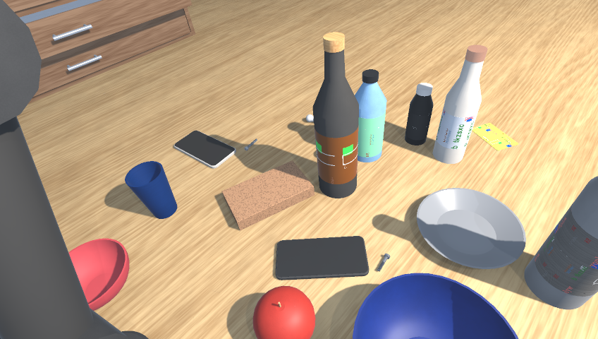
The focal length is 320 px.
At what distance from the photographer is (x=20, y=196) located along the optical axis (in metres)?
0.24

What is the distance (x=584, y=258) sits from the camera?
37.9 cm

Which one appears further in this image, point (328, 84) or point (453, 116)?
point (453, 116)

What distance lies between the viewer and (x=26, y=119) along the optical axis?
3.244 ft

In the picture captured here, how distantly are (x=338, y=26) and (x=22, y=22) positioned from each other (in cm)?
121.9

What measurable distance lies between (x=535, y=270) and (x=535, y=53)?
31.51 inches

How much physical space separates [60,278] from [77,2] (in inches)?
52.59

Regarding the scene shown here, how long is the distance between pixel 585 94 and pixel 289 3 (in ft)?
4.05

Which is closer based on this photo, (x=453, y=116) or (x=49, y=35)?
(x=453, y=116)

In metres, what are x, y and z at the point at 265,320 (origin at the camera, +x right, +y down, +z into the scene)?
(-0.042, 0.189, 0.406)

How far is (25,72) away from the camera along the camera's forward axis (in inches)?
8.34

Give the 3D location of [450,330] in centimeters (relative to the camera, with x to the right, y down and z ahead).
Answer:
(20.2, 21.4, 43.0)

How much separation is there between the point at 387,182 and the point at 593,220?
1.090ft

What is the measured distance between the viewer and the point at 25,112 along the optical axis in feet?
3.36

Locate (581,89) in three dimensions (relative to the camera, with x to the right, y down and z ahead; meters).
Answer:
(0.709, -0.201, 0.812)

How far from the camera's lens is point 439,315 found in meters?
0.44

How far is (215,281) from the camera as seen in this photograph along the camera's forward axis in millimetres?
531

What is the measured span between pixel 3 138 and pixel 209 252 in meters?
0.39

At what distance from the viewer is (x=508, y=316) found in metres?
0.45

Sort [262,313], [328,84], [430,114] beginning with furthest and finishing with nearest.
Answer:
[430,114]
[328,84]
[262,313]

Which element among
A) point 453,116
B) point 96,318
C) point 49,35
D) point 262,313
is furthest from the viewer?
point 49,35

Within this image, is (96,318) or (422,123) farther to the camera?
(422,123)

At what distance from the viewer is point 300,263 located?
0.53 metres
